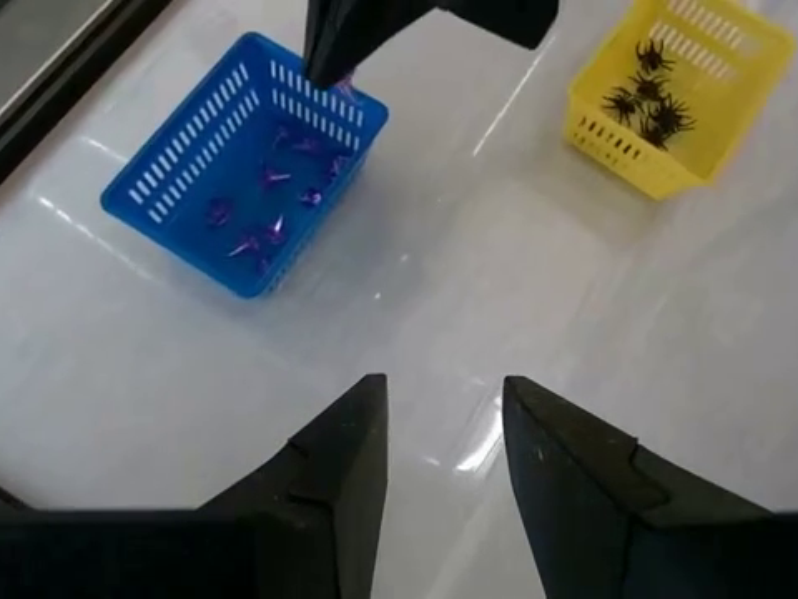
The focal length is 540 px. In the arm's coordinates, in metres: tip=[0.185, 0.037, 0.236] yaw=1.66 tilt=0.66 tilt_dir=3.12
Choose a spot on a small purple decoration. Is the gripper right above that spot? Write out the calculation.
Small purple decoration: pixel (248, 247)
Spot straight below the gripper: (384, 453)
Gap right in the image ~ -0.094 m
Gap up in the image ~ 0.137 m
Image right, in the arm's axes = (cos(yaw), sin(yaw)) = (cos(1.66), sin(1.66)) = (-0.089, 0.996)
Image up, in the arm's axes = (-sin(yaw), cos(yaw)) = (-0.996, -0.089)
Move = gap right * image right + gap up * image up = -0.094 * (-0.089, 0.996) + 0.137 * (-0.996, -0.089) = (-0.128, -0.106) m
Target = tip + move = (0.185, 0.037) + (-0.128, -0.106) = (0.057, -0.069) m
Distance to move = sqrt((-0.128)**2 + (-0.106)**2) = 0.166 m
Lined up (within 0.02 m)? 0.166 >= 0.02, so no
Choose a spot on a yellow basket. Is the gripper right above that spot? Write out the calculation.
Yellow basket: pixel (729, 49)
Spot straight below the gripper: (384, 453)
Gap right in the image ~ 0.261 m
Gap up in the image ~ 0.297 m
Image right, in the arm's axes = (cos(yaw), sin(yaw)) = (cos(1.66), sin(1.66)) = (-0.089, 0.996)
Image up, in the arm's axes = (-sin(yaw), cos(yaw)) = (-0.996, -0.089)
Move = gap right * image right + gap up * image up = 0.261 * (-0.089, 0.996) + 0.297 * (-0.996, -0.089) = (-0.319, 0.234) m
Target = tip + move = (0.185, 0.037) + (-0.319, 0.234) = (-0.134, 0.271) m
Distance to move = sqrt((-0.319)**2 + 0.234**2) = 0.396 m
Lined up (within 0.02 m)? 0.396 >= 0.02, so no
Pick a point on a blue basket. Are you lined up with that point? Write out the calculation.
Blue basket: pixel (255, 123)
Spot straight below the gripper: (384, 453)
Gap right in the image ~ -0.097 m
Gap up in the image ~ 0.232 m
Image right, in the arm's axes = (cos(yaw), sin(yaw)) = (cos(1.66), sin(1.66)) = (-0.089, 0.996)
Image up, in the arm's axes = (-sin(yaw), cos(yaw)) = (-0.996, -0.089)
Move = gap right * image right + gap up * image up = -0.097 * (-0.089, 0.996) + 0.232 * (-0.996, -0.089) = (-0.222, -0.117) m
Target = tip + move = (0.185, 0.037) + (-0.222, -0.117) = (-0.037, -0.080) m
Distance to move = sqrt((-0.222)**2 + (-0.117)**2) = 0.251 m
Lined up (within 0.02 m)? 0.251 >= 0.02, so no
